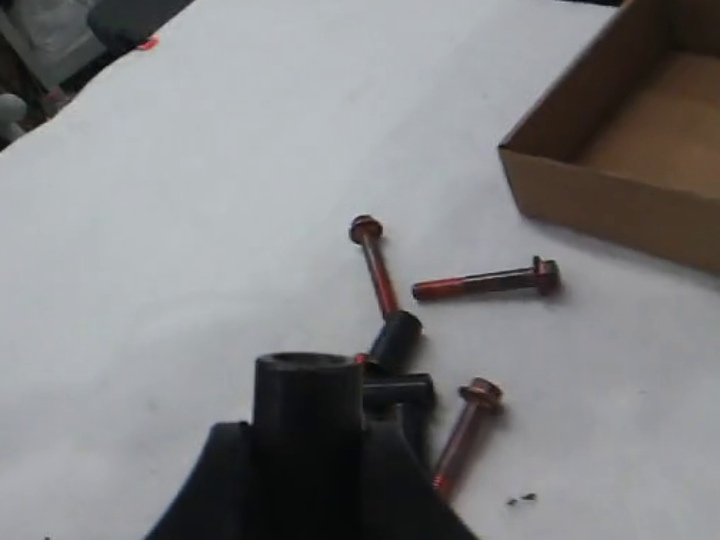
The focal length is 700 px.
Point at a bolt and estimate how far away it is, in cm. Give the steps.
Position in the image: (543, 279)
Edges: (422, 281), (559, 274)
Size in pixels = sqrt((559 - 422)^2 + (281 - 274)^2) = 137 px
Actual size ≈ 6.8 cm
Distance = focal length * actual size / size in pixels = 700 * 6.8 / 137 = 34.7 cm
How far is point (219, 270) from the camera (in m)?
0.460
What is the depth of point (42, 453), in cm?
42.1
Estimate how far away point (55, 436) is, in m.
0.426
